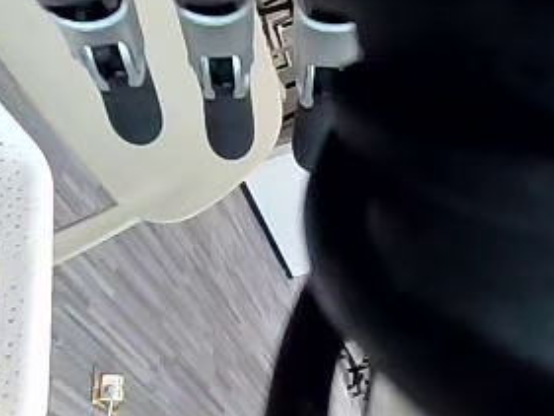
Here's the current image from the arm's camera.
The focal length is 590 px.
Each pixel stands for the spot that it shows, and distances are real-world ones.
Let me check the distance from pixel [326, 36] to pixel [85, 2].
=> 4.5 cm
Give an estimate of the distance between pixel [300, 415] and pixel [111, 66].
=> 8.8 cm
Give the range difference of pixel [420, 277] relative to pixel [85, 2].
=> -3.8 cm
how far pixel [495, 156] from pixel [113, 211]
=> 47.6 cm
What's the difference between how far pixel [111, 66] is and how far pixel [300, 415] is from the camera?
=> 4.1 cm
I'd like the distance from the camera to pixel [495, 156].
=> 6.5 cm
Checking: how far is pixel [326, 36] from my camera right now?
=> 12.2 cm
